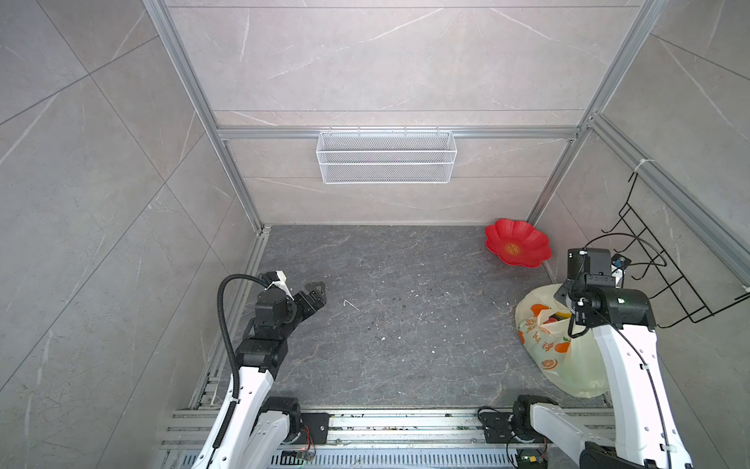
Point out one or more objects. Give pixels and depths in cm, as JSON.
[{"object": "red flower-shaped plastic bowl", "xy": [515, 242], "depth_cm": 116.8}, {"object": "white wire mesh basket", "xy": [403, 160], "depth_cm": 95.7}]
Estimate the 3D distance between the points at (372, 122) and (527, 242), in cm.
77.2
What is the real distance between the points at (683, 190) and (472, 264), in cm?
60.0
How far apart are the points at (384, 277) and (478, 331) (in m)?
0.37
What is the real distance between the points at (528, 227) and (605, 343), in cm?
80.9
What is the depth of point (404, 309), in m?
0.98
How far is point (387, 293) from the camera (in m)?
1.02
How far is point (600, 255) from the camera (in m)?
0.51
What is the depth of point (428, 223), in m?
1.26
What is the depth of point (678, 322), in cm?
62.6
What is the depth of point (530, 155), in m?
1.02
